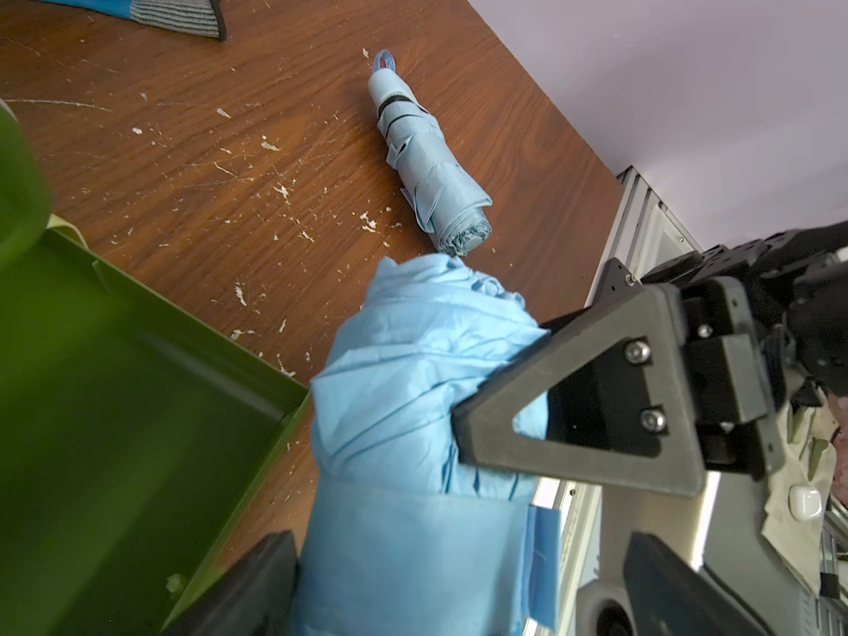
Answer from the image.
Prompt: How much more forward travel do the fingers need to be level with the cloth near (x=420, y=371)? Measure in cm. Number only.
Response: 1.8

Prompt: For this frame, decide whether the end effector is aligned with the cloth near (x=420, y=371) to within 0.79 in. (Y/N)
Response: N

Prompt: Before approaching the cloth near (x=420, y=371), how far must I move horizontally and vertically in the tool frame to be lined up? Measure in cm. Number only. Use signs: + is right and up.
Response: -0.9, 3.6

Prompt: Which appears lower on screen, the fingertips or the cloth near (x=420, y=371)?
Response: the fingertips

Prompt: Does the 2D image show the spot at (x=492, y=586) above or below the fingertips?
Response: below

